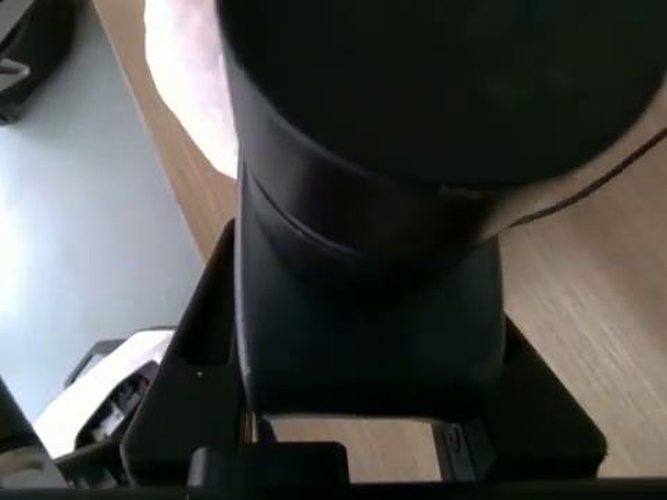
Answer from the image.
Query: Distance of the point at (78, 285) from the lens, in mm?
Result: 1309 millimeters
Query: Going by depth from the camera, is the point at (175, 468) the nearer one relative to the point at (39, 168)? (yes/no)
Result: yes
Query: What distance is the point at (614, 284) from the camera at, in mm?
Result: 325 millimeters
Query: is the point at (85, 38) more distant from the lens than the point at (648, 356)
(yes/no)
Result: yes
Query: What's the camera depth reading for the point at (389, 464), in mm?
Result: 335 millimeters
